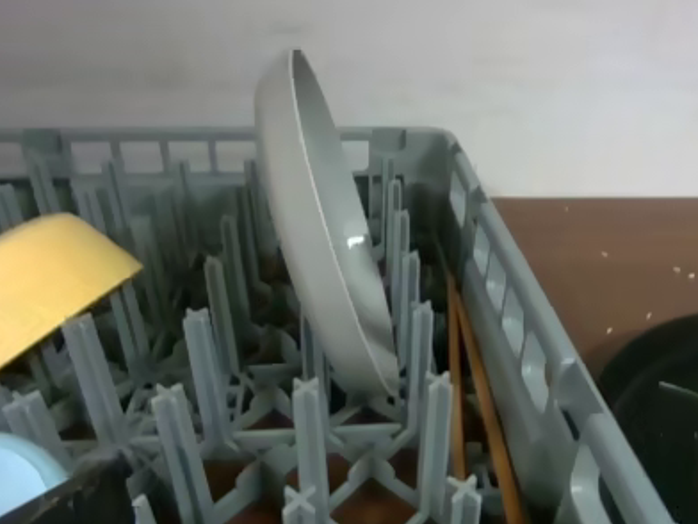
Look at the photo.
1. Could you estimate how far the spot at (615, 403) is from the camera in cm? Just the number.
33.3
2. How far back from the lens is the spot at (511, 25) in cm? Just the number.
55.4
3. Tell me the distance between the camera and the spot at (545, 439). Use cm. Just the number.
21.7
